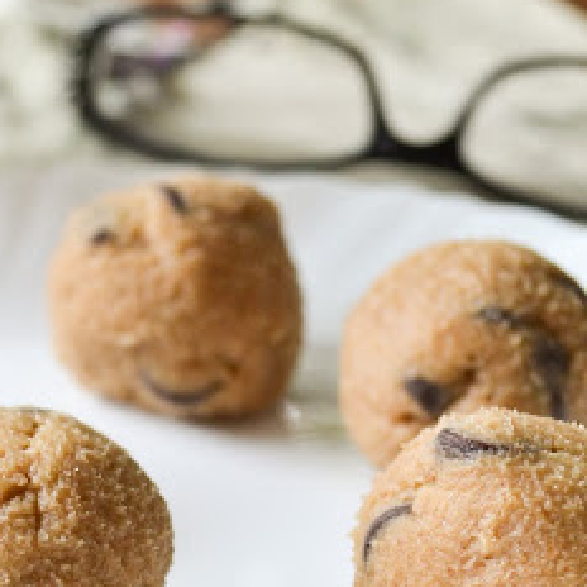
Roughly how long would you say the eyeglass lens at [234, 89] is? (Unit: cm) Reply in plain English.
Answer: The estimate for the length of the eyeglass lens at [234, 89] is 5.1 centimetres.
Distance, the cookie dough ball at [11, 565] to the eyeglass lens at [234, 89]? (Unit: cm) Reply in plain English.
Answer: The vector from the cookie dough ball at [11, 565] to the eyeglass lens at [234, 89] has a length of 19.5 centimetres.
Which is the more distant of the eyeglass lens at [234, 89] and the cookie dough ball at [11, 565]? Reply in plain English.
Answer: Of the eyeglass lens at [234, 89] and the cookie dough ball at [11, 565], the one farther from the camera is the eyeglass lens.
